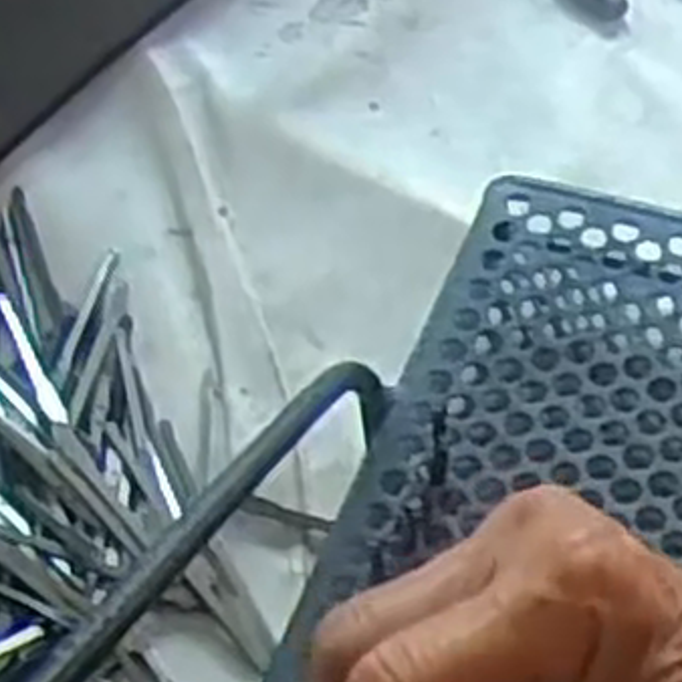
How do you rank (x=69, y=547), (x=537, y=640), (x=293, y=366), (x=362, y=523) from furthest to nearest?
(x=293, y=366) > (x=69, y=547) > (x=362, y=523) > (x=537, y=640)

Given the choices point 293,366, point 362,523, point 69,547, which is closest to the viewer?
point 362,523

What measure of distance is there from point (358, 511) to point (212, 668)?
0.283 ft

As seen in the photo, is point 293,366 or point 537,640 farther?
point 293,366

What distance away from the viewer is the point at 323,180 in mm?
571

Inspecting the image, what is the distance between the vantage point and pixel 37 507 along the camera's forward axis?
491 mm

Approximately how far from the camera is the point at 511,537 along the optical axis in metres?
0.31

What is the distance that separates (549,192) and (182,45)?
0.628 ft

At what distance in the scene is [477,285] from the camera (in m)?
0.46

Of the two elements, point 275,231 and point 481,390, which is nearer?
point 481,390

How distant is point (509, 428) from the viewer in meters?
0.43

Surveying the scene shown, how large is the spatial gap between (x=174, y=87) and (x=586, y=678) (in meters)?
0.36

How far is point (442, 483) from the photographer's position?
423 millimetres

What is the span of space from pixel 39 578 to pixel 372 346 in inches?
5.50

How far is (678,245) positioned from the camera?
0.46 m

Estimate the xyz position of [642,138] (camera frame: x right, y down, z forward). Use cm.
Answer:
(11.4, -7.7, 57.0)

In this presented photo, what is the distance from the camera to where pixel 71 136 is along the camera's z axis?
1.943 feet

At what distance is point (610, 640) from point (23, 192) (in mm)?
354

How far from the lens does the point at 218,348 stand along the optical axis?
53.6cm

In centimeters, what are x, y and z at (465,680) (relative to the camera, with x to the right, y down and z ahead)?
(2.4, 6.6, 29.2)

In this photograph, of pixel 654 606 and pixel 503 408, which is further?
pixel 503 408

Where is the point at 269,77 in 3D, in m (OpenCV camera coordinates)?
(-0.028, -0.103, 0.599)

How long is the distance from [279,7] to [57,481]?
0.23 m
